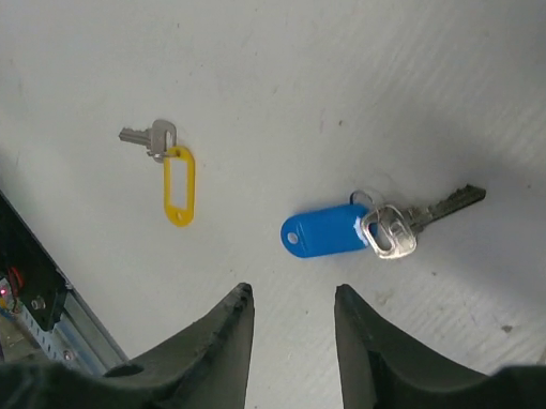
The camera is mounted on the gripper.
If this image were spun half a turn, would the gripper appear left of the yellow-tagged key @ (179, 164)? Yes
If the picture were rotated 90 degrees to the right, would the blue-tagged key @ (325, 231) sit below or above the yellow-tagged key @ (179, 164)? Below
